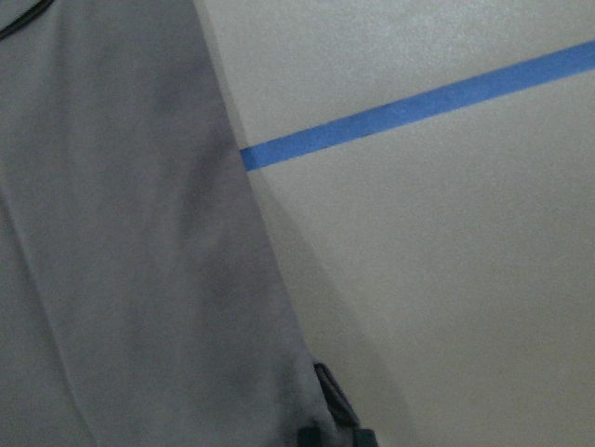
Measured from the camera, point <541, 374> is 15.2 cm away.
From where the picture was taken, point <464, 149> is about 16.3 cm away.
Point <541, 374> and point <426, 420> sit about 4.4 cm from each other.
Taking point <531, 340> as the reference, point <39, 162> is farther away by 5.2 cm.
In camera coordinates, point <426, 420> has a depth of 16.0 cm.
